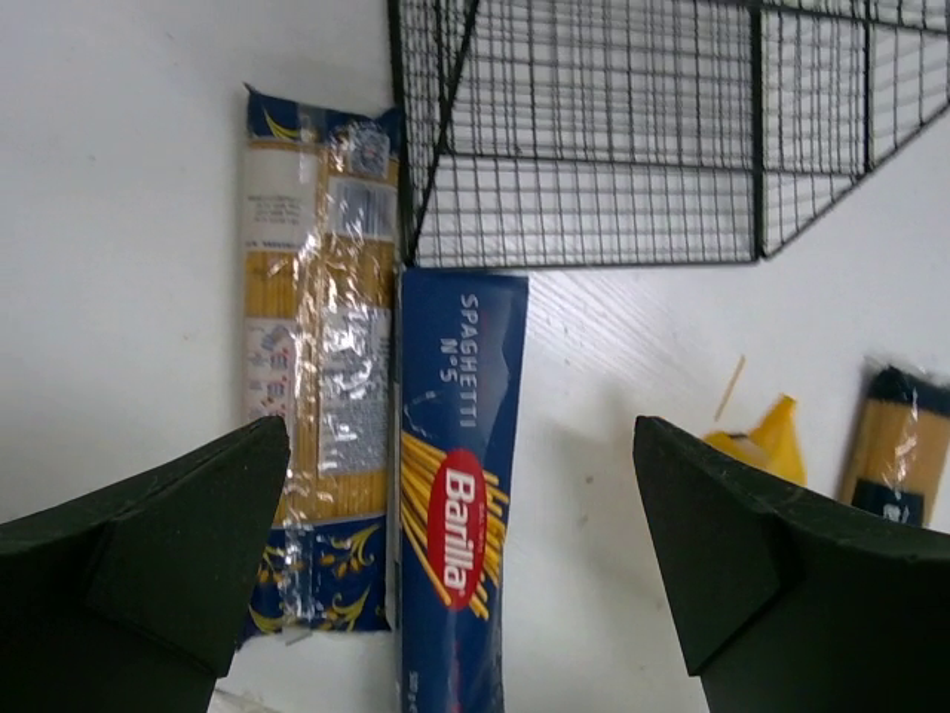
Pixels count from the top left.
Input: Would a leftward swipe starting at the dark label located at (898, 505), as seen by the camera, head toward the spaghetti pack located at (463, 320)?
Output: yes
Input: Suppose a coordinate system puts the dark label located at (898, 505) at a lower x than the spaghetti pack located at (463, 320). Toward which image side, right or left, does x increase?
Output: left
